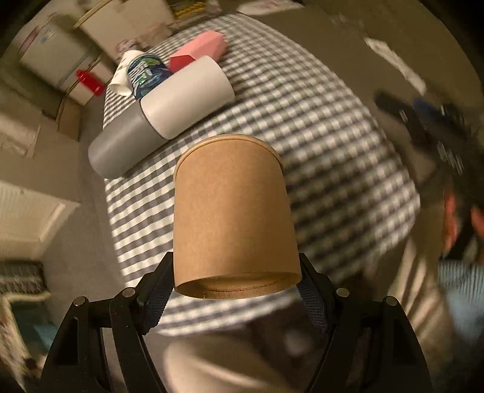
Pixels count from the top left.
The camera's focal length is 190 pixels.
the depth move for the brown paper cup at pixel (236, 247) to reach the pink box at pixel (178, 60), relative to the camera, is farther
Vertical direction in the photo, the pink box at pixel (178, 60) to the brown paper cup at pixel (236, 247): down.
